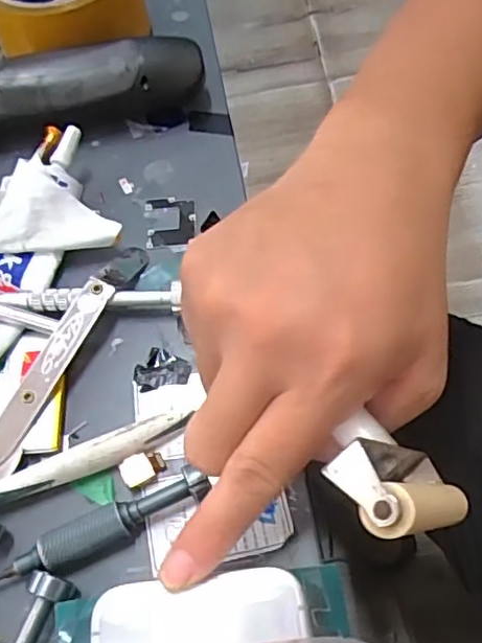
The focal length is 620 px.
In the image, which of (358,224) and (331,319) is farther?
(358,224)

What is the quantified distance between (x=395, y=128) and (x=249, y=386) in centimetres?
11.8

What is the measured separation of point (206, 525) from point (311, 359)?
2.75 inches

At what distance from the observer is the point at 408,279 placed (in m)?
0.209

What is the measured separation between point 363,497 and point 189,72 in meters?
0.277

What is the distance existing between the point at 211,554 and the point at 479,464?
1.058 feet

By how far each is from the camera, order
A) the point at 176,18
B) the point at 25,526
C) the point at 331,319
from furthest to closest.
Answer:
1. the point at 176,18
2. the point at 25,526
3. the point at 331,319

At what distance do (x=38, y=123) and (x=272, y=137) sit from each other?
3.656 ft

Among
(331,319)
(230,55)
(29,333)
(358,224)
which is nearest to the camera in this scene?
(331,319)

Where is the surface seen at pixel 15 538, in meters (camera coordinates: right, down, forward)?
(-0.096, 0.092, 0.257)

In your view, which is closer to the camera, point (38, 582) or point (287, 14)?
point (38, 582)

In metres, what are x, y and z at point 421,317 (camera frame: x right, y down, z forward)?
(0.062, -0.001, 0.214)

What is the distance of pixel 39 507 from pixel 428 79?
245mm

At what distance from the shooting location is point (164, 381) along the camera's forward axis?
11.42 inches

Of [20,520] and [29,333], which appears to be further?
[29,333]

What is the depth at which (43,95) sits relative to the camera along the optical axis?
1.162ft

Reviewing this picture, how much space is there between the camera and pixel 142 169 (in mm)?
358

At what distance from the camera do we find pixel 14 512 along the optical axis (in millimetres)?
261

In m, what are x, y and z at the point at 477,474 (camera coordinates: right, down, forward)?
(0.180, 0.116, 0.466)

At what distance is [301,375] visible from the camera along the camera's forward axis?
198 mm

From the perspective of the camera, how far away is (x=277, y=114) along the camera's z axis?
1443mm

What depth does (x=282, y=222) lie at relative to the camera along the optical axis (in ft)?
0.728

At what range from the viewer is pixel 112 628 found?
211 millimetres
